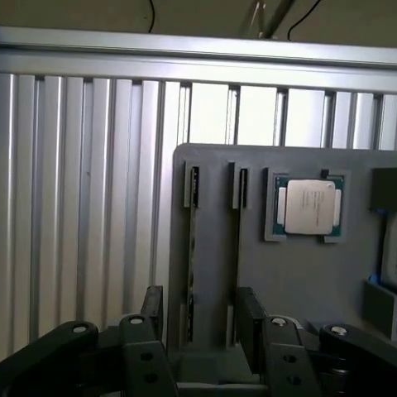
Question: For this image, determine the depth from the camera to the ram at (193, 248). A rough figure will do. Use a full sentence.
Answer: The camera sees the ram at (193, 248) at a depth of 260 millimetres.

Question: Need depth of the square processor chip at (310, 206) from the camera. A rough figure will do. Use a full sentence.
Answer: The camera is separated from the square processor chip at (310, 206) by 257 millimetres.

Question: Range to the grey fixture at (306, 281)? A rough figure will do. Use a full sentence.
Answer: Seen from the camera, the grey fixture at (306, 281) lies at a depth of 274 millimetres.

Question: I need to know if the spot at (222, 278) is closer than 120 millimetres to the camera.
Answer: No.

